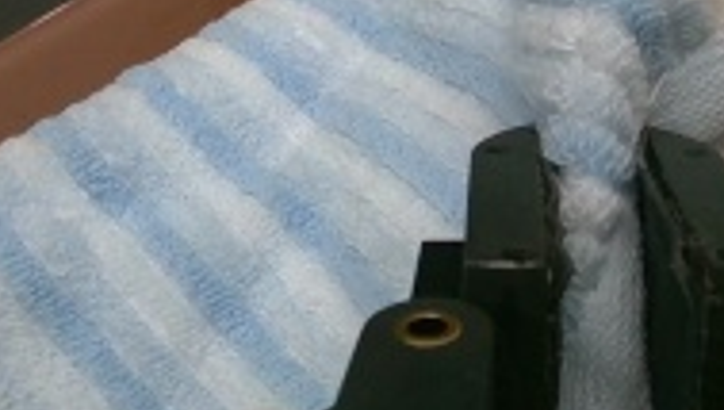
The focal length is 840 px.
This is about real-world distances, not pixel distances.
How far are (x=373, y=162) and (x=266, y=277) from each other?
0.023m

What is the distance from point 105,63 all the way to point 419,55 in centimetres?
10.6

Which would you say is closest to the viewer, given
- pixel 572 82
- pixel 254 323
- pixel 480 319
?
pixel 480 319

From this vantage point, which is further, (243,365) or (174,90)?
(174,90)

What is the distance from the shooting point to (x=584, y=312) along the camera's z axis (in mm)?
87

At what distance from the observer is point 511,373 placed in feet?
0.249

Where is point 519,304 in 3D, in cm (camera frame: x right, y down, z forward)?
(1.4, 0.9, 7.4)

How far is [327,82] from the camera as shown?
14.2 cm

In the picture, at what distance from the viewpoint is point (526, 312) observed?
74mm

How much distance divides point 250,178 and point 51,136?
3.3cm

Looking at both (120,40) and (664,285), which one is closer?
(664,285)

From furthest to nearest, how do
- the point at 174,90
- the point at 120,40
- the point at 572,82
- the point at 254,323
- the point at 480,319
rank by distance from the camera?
the point at 120,40
the point at 174,90
the point at 254,323
the point at 572,82
the point at 480,319

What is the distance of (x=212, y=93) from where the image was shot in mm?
145

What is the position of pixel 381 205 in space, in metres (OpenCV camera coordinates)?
(0.003, 0.000, 0.120)

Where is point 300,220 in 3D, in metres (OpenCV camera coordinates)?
(-0.008, 0.002, 0.123)

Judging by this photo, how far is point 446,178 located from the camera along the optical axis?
11.7cm

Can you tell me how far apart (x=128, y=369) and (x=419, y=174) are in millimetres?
45

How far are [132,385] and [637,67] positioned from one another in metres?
0.072

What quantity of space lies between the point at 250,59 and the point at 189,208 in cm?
3.6

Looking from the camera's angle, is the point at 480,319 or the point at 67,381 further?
the point at 67,381

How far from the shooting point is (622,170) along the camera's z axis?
0.091 m

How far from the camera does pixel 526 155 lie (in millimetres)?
93

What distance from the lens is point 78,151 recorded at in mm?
136
